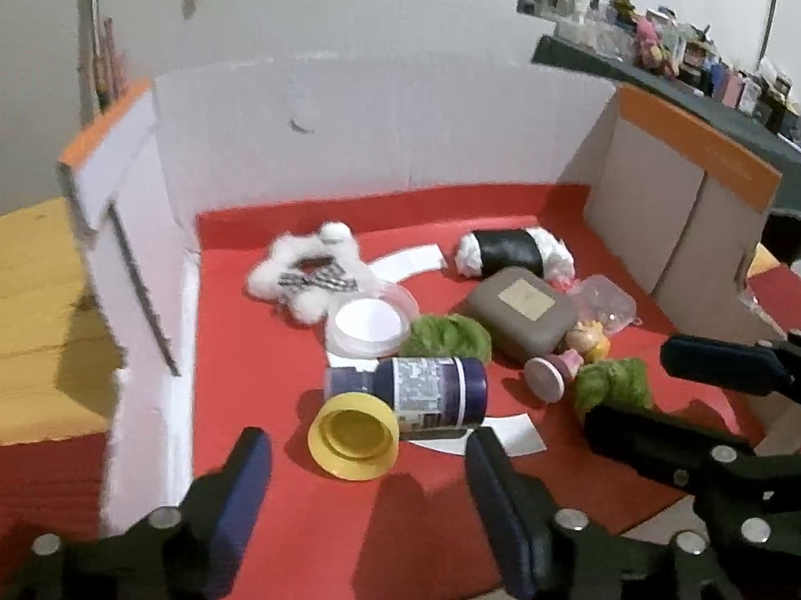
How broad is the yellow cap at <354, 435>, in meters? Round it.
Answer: about 0.03 m
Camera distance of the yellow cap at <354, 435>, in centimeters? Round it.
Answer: about 15 cm
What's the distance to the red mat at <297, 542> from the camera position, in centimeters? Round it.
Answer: about 13 cm
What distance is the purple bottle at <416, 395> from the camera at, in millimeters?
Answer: about 148 mm
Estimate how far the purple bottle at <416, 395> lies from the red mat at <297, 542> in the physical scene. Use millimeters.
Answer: about 66 mm
